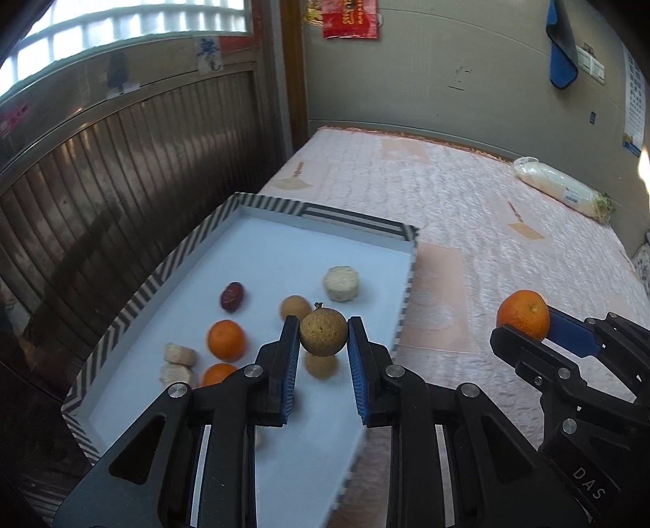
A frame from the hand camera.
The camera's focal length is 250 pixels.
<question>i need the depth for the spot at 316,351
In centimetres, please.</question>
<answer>10.8 cm</answer>
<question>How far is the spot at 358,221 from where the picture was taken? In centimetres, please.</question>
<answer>25.9 cm</answer>
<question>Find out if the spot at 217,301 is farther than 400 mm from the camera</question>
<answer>no</answer>
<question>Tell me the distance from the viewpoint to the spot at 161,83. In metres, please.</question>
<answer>0.239 m</answer>
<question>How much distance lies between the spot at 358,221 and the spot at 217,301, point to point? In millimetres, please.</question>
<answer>164 mm</answer>
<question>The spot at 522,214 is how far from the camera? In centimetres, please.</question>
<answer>32.4 cm</answer>
